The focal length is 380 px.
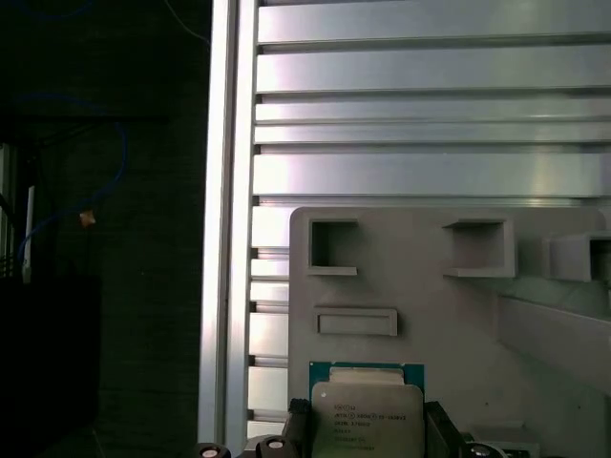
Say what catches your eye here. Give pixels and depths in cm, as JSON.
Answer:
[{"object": "cpu", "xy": [367, 405], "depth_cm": 12.4}]

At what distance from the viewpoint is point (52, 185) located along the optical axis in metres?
1.192

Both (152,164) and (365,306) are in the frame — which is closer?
(365,306)

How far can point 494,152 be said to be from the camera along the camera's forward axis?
0.891 ft

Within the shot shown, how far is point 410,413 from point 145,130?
1242mm

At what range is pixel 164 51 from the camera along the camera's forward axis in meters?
1.184

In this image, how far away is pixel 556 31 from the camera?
270 millimetres

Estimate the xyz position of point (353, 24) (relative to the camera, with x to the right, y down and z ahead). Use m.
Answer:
(0.036, -0.160, 0.285)

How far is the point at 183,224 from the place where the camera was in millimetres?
1146

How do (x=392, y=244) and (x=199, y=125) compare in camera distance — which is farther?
(x=199, y=125)

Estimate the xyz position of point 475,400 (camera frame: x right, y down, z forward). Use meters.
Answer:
(0.116, 0.114, 0.256)

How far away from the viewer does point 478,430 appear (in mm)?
248

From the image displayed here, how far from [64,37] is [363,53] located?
53.42 inches

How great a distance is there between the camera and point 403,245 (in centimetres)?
26.7

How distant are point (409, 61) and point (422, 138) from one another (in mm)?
59

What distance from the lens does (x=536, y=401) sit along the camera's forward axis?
0.253 metres

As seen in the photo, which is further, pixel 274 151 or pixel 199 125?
pixel 199 125

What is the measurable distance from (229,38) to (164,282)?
38.27 inches
